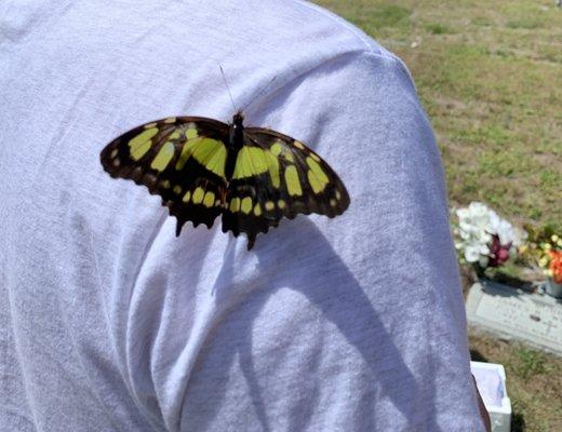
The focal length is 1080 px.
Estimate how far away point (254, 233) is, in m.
0.374
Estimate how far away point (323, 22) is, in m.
0.415
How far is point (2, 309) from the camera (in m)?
0.437
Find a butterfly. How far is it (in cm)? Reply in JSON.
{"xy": [226, 174], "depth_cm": 38.8}
